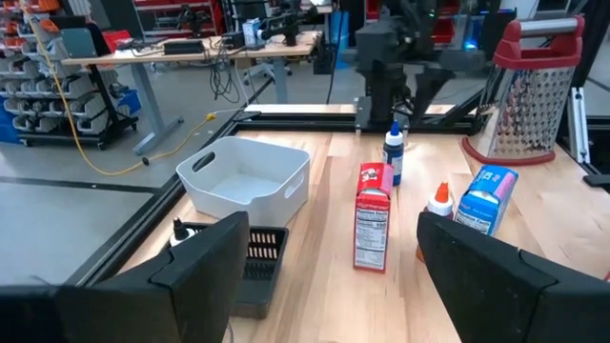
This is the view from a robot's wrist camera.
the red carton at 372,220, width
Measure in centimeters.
approximately 3.9 centimeters
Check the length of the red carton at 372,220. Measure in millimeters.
approximately 136 millimeters
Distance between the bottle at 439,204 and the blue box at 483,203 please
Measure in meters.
approximately 0.052 meters
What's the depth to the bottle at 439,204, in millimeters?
approximately 361 millimeters
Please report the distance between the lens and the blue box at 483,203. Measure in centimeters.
approximately 31.6 centimeters
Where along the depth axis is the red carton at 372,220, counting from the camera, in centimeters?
approximately 35.0 centimeters
